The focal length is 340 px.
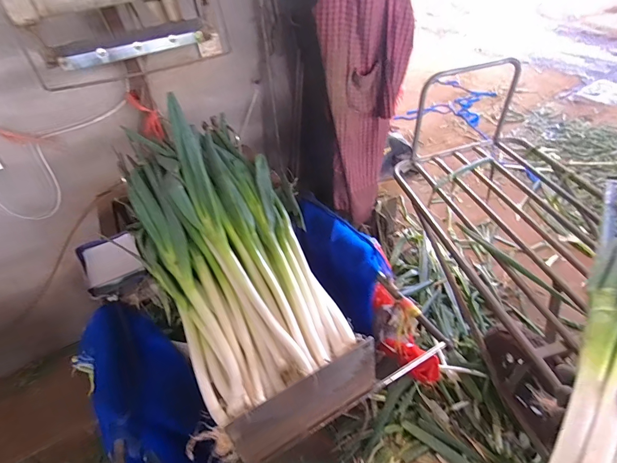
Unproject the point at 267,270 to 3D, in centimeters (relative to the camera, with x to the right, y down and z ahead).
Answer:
(-8.9, 8.5, 73.9)

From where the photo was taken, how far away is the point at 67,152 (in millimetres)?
1395

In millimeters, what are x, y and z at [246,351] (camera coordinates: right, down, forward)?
(-122, 237, 675)

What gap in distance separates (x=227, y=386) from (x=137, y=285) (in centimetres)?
57.0

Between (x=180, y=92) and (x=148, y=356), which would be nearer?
(x=148, y=356)

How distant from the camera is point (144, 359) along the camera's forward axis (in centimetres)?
99.8

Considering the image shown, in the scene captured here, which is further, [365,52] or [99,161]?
[99,161]

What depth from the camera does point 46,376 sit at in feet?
5.859

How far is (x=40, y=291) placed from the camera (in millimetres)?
1649

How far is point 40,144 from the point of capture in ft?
4.385

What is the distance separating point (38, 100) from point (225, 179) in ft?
3.276

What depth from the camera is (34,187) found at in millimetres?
1374

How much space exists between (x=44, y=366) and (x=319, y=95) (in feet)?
6.687

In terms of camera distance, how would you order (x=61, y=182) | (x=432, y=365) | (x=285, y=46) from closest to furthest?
(x=432, y=365), (x=61, y=182), (x=285, y=46)

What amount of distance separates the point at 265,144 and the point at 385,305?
1120 millimetres

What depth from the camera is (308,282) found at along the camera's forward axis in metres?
0.755

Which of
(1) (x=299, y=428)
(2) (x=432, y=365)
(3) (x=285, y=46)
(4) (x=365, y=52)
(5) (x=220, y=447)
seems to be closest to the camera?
(5) (x=220, y=447)

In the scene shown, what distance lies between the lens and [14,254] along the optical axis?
1504 mm

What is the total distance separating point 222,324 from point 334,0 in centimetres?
110.0

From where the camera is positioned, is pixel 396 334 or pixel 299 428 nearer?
pixel 299 428

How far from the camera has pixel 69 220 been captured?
147.5 cm

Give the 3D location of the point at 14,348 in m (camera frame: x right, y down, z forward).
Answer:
(-1.512, 0.605, 1.760)

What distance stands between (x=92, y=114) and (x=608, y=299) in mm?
1673
